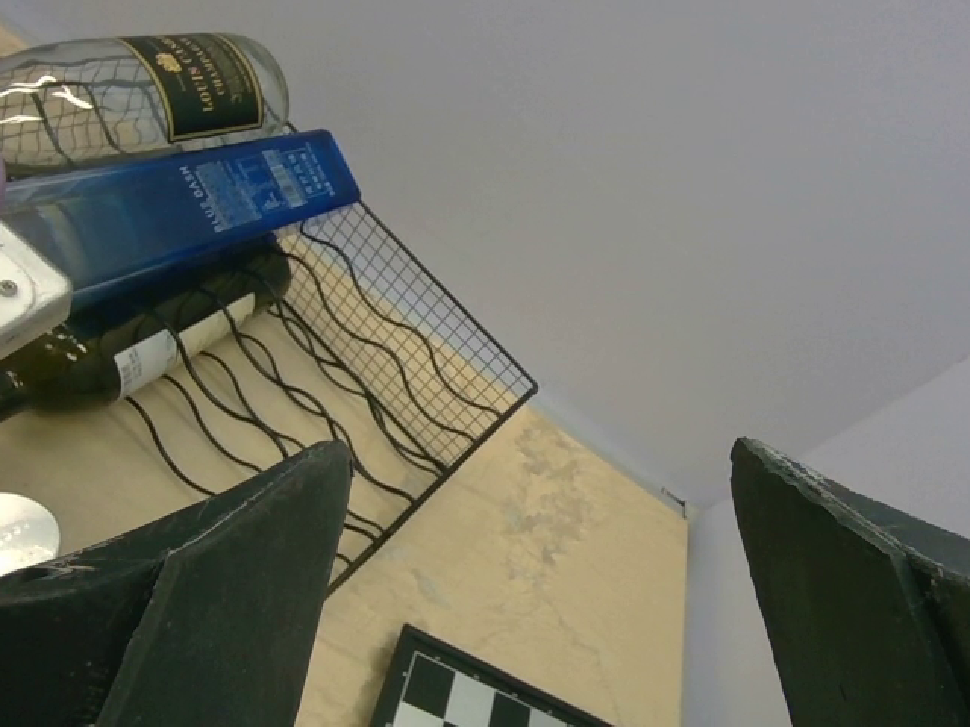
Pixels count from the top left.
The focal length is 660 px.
how much distance between gripper fingers and the dark bottle @ (146, 341) Roughly 14.8 inches.
